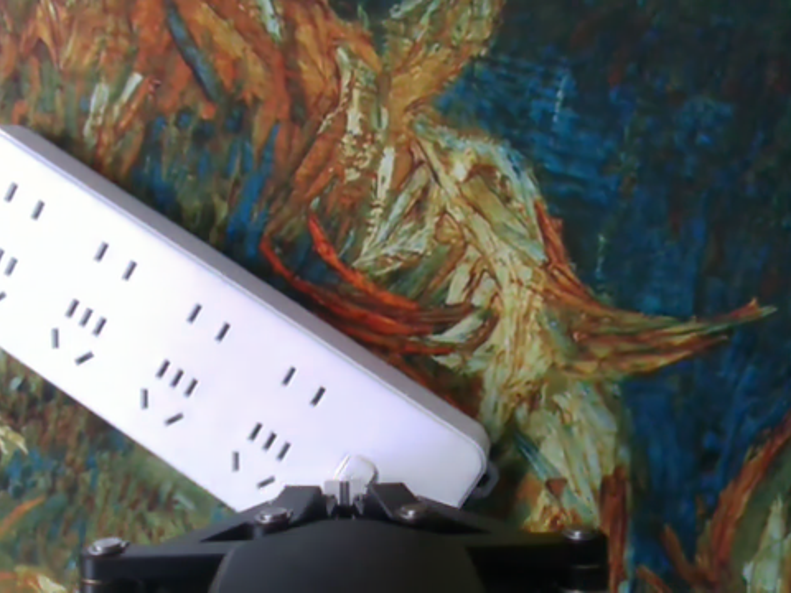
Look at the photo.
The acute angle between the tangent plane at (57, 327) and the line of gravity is 89°.
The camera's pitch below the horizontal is 78°.
